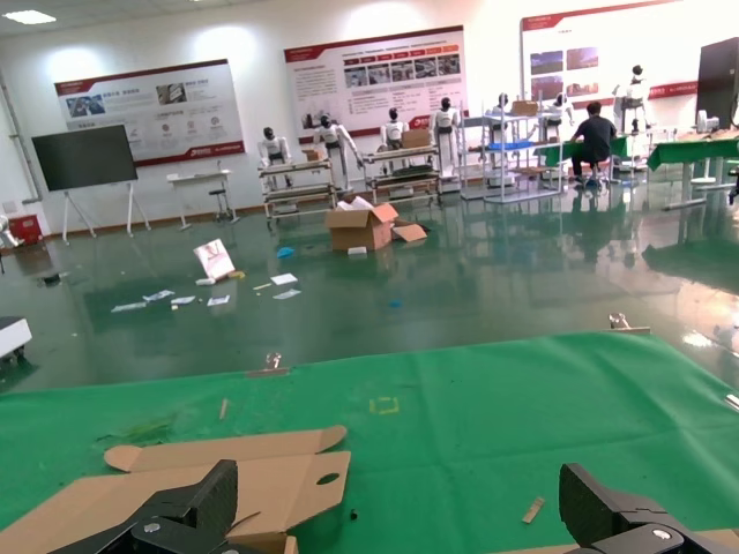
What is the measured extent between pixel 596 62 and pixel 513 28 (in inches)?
38.39

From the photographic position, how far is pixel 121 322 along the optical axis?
317.8 cm

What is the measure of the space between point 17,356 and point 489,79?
16.671 feet

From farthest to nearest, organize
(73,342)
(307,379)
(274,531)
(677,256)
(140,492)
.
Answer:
(677,256)
(73,342)
(307,379)
(140,492)
(274,531)

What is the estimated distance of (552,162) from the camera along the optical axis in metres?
5.33

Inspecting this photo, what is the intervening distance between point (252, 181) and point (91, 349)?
325.8cm

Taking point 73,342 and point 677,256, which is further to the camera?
point 677,256

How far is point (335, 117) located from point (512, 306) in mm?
3434

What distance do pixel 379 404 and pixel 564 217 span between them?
4.74 metres

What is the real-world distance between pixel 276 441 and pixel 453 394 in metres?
0.24

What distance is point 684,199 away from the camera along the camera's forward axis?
180.17 inches

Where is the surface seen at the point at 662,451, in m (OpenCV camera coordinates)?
(0.307, 0.182, 0.473)

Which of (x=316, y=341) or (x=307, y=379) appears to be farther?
(x=316, y=341)

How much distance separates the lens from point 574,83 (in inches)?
191.48

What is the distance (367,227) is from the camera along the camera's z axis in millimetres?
4160

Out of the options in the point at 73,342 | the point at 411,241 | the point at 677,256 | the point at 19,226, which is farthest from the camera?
the point at 19,226

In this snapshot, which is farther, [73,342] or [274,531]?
[73,342]

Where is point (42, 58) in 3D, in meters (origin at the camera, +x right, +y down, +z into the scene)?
(-3.470, -2.333, 4.706)

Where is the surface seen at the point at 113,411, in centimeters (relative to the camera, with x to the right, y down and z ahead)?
(-39.6, 20.2, 68.7)

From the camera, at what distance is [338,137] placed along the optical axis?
5511mm

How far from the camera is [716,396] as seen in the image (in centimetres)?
54.5

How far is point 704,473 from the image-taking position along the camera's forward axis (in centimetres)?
43.7

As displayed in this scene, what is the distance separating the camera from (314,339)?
105.92 inches
